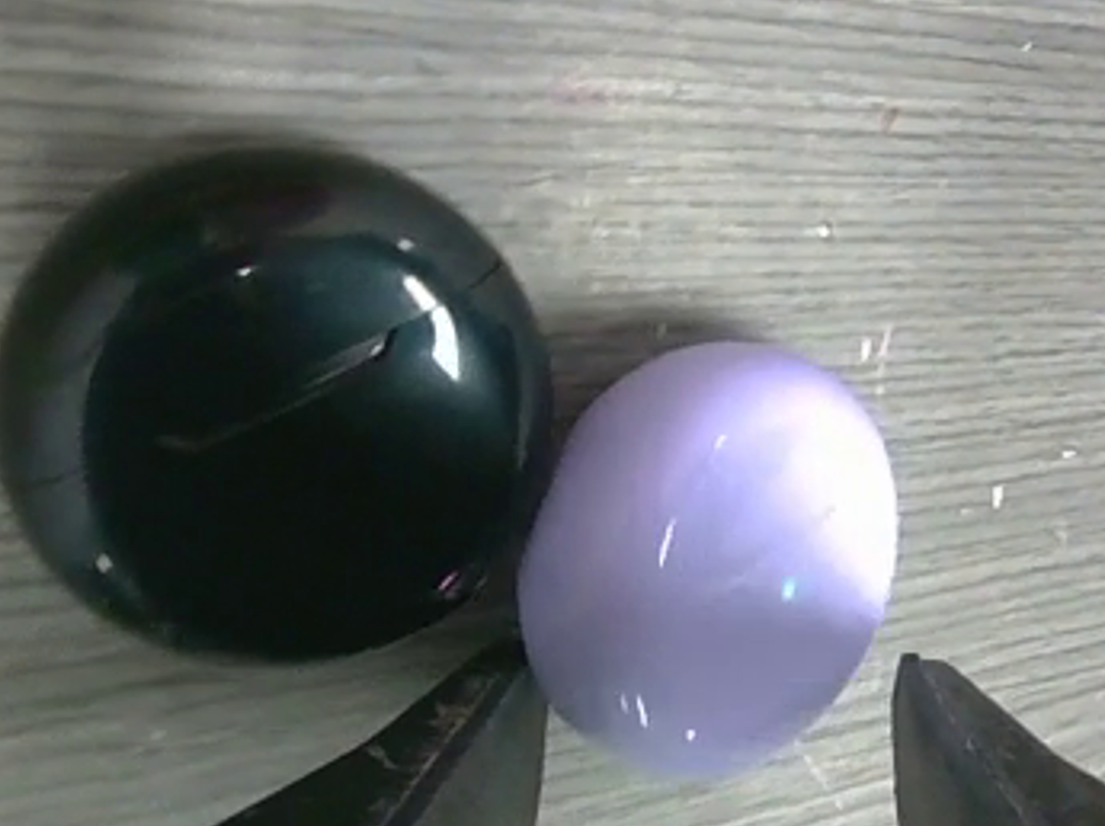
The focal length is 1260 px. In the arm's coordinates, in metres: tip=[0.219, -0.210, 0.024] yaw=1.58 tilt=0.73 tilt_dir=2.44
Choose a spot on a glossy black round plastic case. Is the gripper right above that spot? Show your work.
Glossy black round plastic case: at (270, 388)
Spot straight below the gripper: (711, 672)
Error right in the picture ~ -0.048 m
Error up in the picture ~ 0.042 m
Picture right, in the arm's axes = (cos(yaw), sin(yaw)) = (cos(1.58), sin(1.58)) = (-0.009, 1.000)
Picture up, in the arm's axes = (-sin(yaw), cos(yaw)) = (-1.000, -0.009)
Move = error right * picture right + error up * picture up = -0.048 * (-0.009, 1.000) + 0.042 * (-1.000, -0.009) = (-0.042, -0.048) m
New position = tip + move = (0.219, -0.210) + (-0.042, -0.048) = (0.177, -0.258) m
Length of the move = sqrt((-0.042)**2 + (-0.048)**2) = 0.064 m
Lined up (within 0.02 m)? 0.064 >= 0.02, so no
